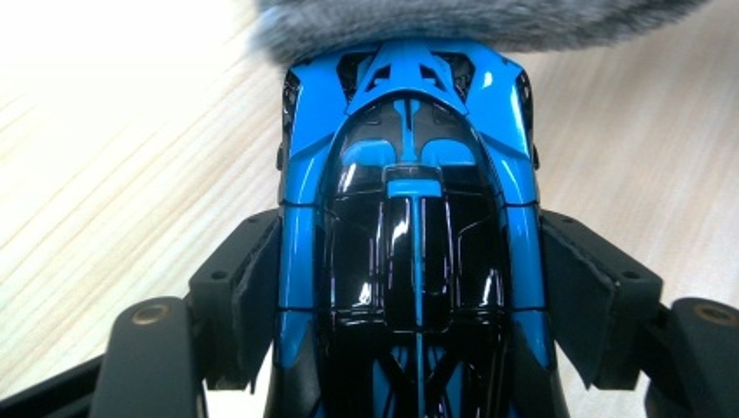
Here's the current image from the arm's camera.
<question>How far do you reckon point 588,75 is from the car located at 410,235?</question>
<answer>The Euclidean distance from point 588,75 to the car located at 410,235 measures 182 mm.</answer>
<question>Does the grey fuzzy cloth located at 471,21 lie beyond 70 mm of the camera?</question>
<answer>Yep.</answer>
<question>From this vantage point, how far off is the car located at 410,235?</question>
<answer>The z-distance from the camera to the car located at 410,235 is 73 mm.</answer>
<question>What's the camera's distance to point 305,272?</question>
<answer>The depth at point 305,272 is 81 mm.</answer>
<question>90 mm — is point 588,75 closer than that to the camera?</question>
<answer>Nope.</answer>
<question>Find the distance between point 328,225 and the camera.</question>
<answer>Point 328,225 sits 81 mm from the camera.</answer>
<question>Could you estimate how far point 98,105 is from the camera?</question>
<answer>In this image, the depth of point 98,105 is roughly 182 mm.</answer>
